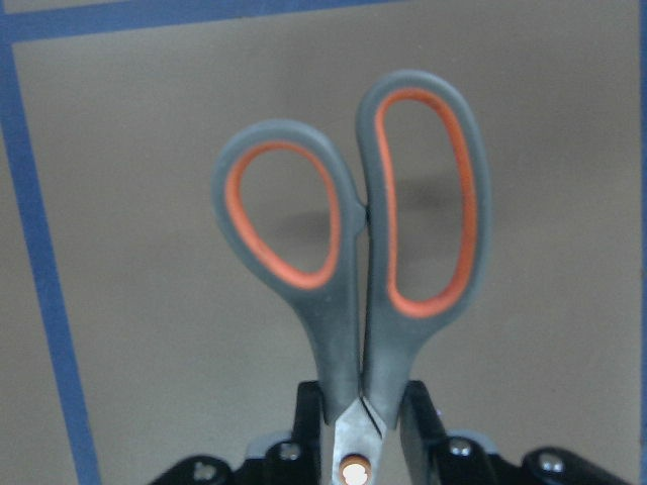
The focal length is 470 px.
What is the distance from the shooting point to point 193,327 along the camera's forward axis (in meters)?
0.189

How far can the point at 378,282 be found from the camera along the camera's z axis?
13.9 centimetres

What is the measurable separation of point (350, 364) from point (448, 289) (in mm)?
55

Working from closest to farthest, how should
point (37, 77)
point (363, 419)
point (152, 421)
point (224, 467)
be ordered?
1. point (224, 467)
2. point (363, 419)
3. point (37, 77)
4. point (152, 421)

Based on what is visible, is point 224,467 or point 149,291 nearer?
point 224,467

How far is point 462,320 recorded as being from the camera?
0.190 m

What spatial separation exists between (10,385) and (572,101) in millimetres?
250

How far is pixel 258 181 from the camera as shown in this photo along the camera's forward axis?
0.180 meters

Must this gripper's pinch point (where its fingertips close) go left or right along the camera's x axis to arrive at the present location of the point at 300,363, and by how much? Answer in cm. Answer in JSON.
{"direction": "left", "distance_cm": 2.2}

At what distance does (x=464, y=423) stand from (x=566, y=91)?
5.46 inches

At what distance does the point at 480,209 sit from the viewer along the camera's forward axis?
171mm

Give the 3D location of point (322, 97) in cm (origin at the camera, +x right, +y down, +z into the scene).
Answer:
(-0.1, -5.5, 17.5)

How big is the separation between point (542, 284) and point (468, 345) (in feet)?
0.125

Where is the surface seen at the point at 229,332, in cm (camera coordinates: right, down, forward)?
(-3.8, 3.6, 18.9)

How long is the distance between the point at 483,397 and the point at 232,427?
0.106 meters

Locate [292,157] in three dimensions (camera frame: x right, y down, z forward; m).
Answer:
(-0.012, -0.033, 0.178)

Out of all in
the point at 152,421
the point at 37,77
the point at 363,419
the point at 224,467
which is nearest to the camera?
the point at 224,467

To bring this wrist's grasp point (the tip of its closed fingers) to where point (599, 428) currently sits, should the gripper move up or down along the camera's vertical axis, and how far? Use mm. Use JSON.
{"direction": "down", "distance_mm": 21}

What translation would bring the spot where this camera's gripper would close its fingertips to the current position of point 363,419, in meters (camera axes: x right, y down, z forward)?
(0.000, -0.003, -0.015)

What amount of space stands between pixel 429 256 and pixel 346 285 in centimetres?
6.0

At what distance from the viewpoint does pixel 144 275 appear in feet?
0.608

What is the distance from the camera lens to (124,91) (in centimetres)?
17.4

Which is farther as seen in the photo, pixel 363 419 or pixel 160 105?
pixel 160 105

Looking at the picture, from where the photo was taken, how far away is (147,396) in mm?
193

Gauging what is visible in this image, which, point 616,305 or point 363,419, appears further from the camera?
point 616,305

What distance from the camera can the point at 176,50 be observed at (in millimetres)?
172

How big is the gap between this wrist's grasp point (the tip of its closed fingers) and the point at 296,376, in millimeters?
40
